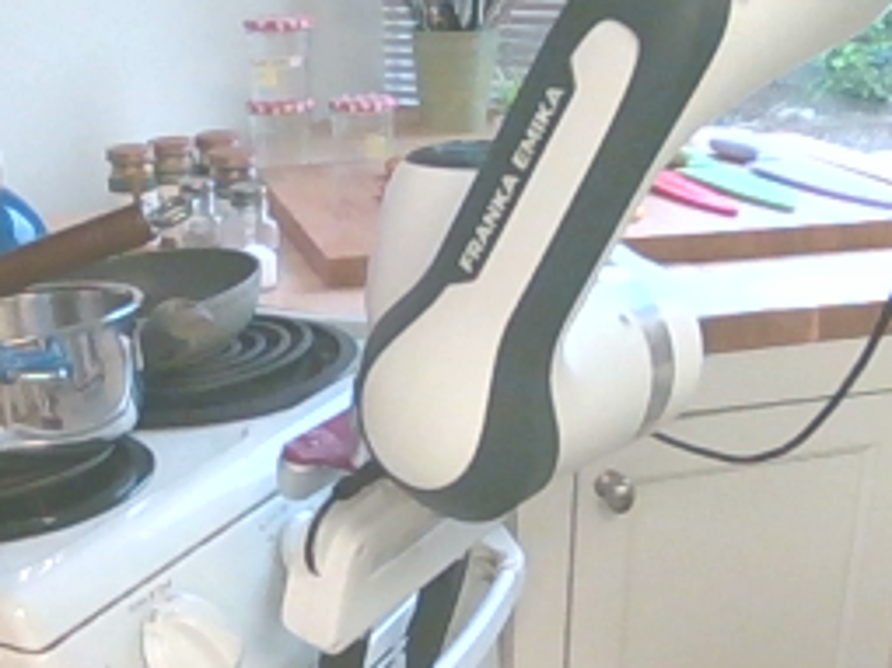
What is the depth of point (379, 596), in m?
0.750
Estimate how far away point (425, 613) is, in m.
0.863
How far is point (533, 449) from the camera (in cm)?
57.4
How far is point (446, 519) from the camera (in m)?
0.787
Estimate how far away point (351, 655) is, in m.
0.773
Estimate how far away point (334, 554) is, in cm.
70.7
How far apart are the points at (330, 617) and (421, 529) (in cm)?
8.7
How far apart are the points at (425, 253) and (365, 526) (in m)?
0.142
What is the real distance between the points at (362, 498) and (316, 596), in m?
0.056
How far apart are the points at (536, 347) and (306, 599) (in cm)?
22.3
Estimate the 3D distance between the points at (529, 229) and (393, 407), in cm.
10.1
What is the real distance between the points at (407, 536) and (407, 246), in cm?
16.8
